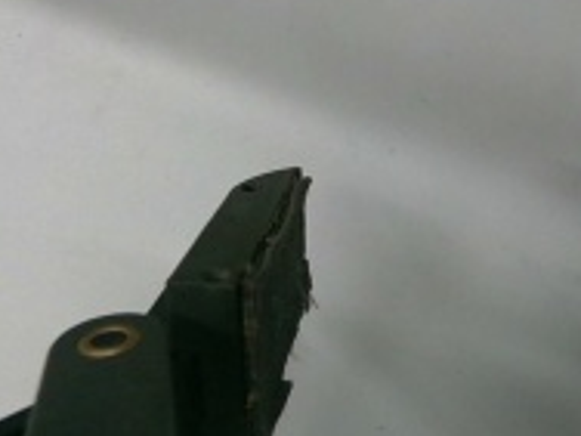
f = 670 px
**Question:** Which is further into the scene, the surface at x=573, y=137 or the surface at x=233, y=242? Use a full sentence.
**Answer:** Comparing how far the surface at x=573, y=137 and the surface at x=233, y=242 are from the camera, the farther is the surface at x=573, y=137.

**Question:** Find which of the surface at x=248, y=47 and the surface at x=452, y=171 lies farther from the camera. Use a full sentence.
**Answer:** Depth comparison of the surface at x=248, y=47 and the surface at x=452, y=171: the farther is the surface at x=248, y=47.

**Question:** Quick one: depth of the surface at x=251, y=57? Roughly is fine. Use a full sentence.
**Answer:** From the viewpoint of this photo, the surface at x=251, y=57 is 14 centimeters away.

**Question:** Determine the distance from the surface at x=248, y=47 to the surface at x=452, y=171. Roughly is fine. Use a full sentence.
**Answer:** From the surface at x=248, y=47 to the surface at x=452, y=171 it is 5 centimeters.

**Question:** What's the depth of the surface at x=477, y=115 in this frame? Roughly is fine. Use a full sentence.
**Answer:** Looking through the camera, the surface at x=477, y=115 is about 13 centimeters away.

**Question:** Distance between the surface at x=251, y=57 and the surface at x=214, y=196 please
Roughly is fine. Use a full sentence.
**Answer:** As the crow flies, the surface at x=251, y=57 to the surface at x=214, y=196 is 3 centimeters.

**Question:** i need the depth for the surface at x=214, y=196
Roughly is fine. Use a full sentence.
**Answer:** In camera coordinates, the surface at x=214, y=196 has a depth of 14 centimeters.

